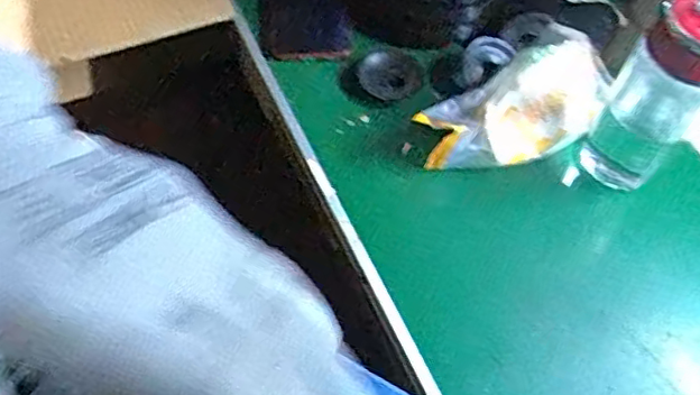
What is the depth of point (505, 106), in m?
0.56
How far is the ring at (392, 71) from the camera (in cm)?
62.7
